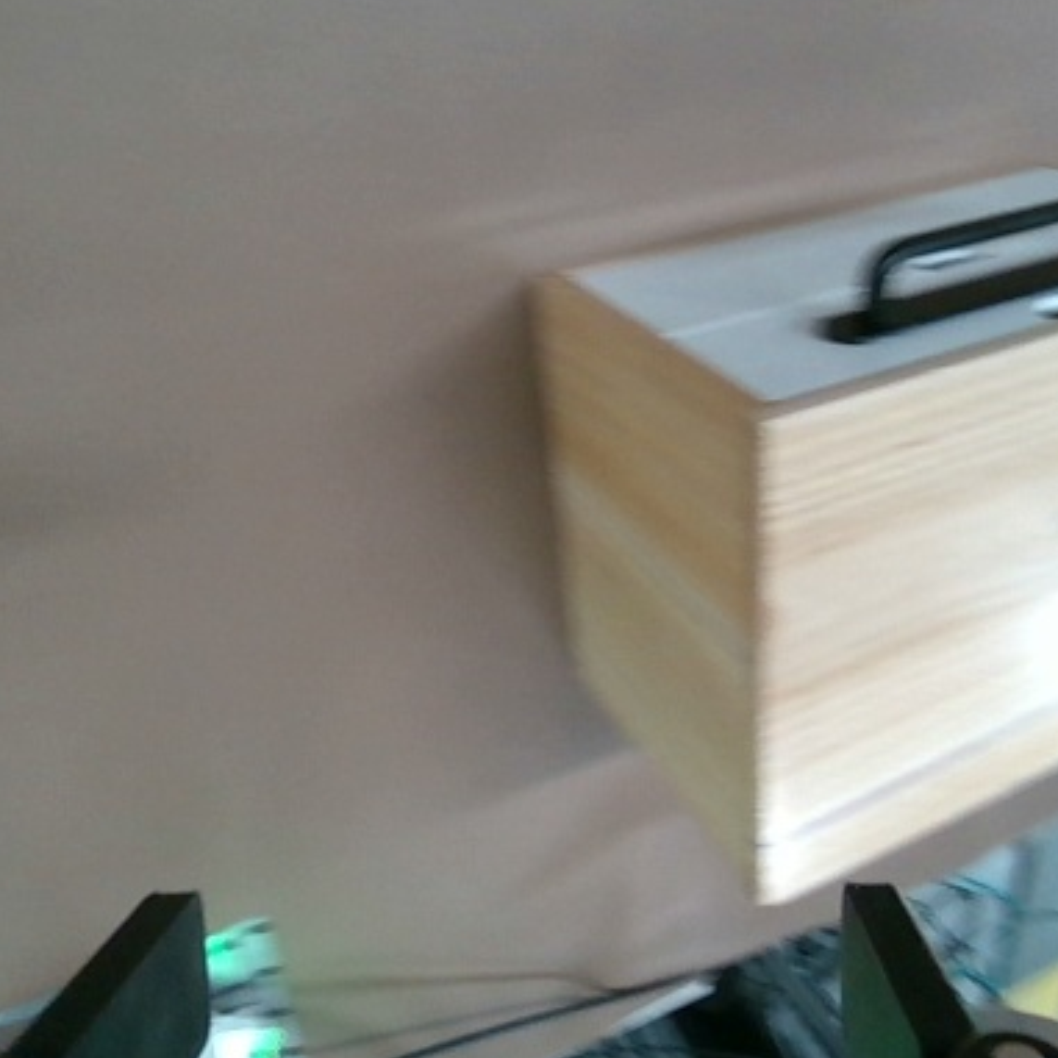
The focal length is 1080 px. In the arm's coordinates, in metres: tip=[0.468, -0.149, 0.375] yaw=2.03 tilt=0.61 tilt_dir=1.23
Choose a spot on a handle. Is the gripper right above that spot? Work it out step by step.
Handle: pixel (998, 262)
Spot straight below the gripper: (179, 261)
Offset right in the picture: about 0.337 m
Offset up in the picture: about -0.015 m
Picture right, in the arm's axes = (cos(yaw), sin(yaw)) = (cos(2.03), sin(2.03)) = (-0.443, 0.896)
Picture up, in the arm's axes = (-sin(yaw), cos(yaw)) = (-0.896, -0.443)
Move = offset right * picture right + offset up * picture up = 0.337 * (-0.443, 0.896) + (-0.015) * (-0.896, -0.443) = (-0.136, 0.309) m
Target = tip + move = (0.468, -0.149) + (-0.136, 0.309) = (0.332, 0.160) m
Distance to move = sqrt((-0.136)^2 + 0.309^2) = 0.338 m
Lined up (within 0.02 m)? 0.338 >= 0.02, so no
